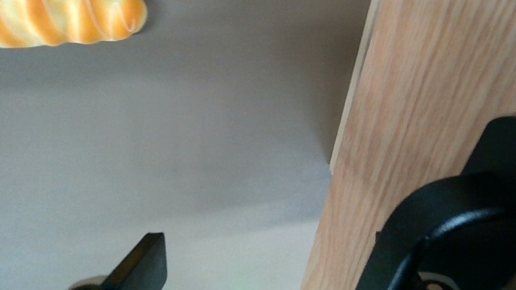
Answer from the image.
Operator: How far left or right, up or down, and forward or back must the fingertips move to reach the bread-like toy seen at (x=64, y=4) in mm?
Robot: Left by 149 millimetres; up by 110 millimetres; forward by 104 millimetres.
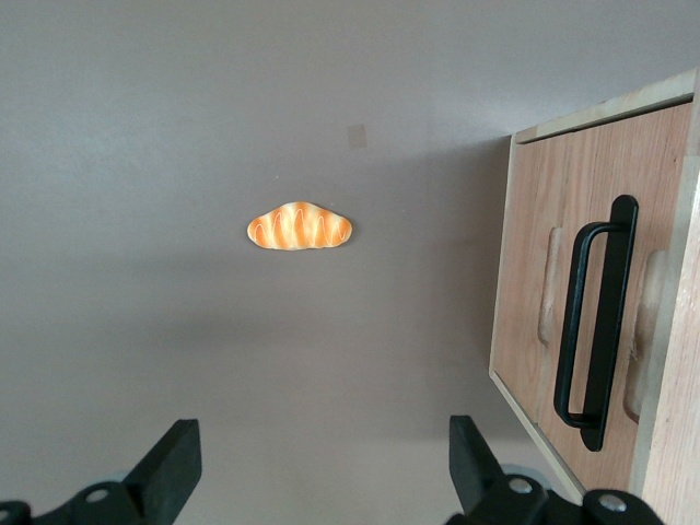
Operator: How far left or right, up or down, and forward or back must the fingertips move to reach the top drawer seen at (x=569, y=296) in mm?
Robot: Right by 185 millimetres; up by 1 millimetre; forward by 174 millimetres.
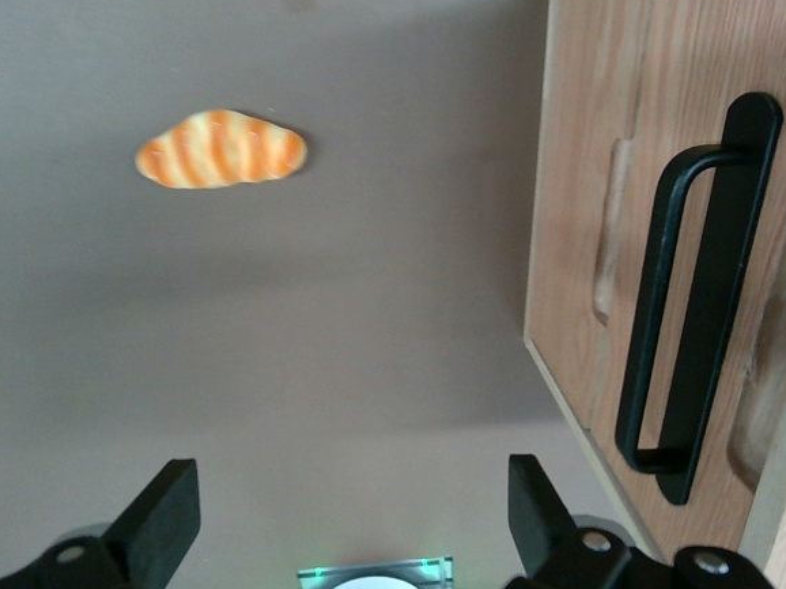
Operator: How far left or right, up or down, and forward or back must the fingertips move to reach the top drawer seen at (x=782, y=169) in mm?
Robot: Right by 162 millimetres; up by 84 millimetres; forward by 49 millimetres.
